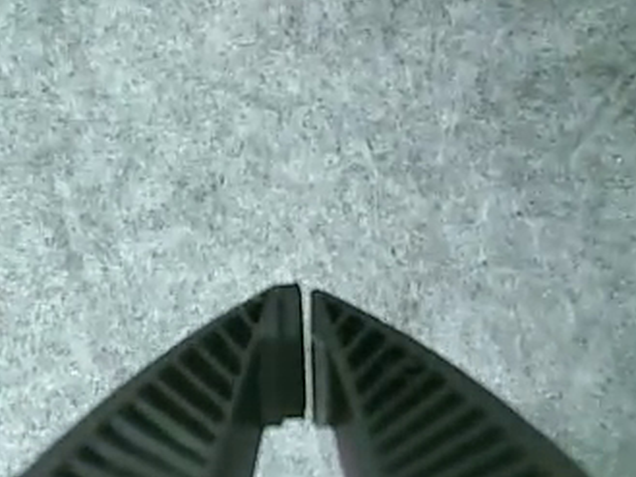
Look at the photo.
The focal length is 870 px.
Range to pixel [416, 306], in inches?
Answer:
9.5 in.
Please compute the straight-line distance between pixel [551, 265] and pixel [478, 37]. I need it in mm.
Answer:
I get 64 mm.
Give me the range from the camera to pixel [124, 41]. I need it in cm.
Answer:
23.2 cm or so.
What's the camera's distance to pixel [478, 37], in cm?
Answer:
Its depth is about 22.1 cm.
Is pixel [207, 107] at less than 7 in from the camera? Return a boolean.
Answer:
False
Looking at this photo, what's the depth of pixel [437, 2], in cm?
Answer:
Close to 22.0 cm.
